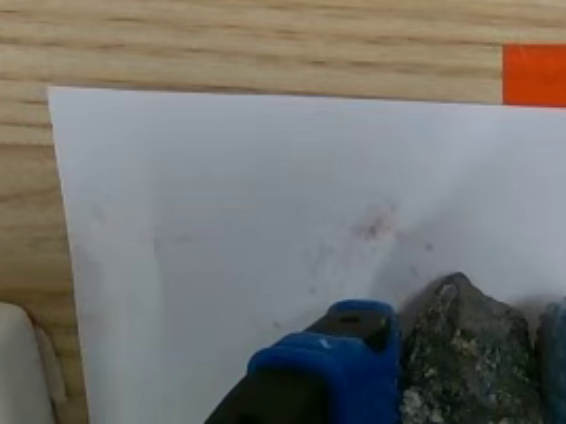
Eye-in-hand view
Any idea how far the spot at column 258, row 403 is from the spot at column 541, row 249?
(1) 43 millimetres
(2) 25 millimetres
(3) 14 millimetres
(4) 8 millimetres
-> 1
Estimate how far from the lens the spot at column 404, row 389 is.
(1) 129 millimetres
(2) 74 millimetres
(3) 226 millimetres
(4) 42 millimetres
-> 1
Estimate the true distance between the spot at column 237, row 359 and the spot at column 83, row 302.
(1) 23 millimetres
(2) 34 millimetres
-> 1
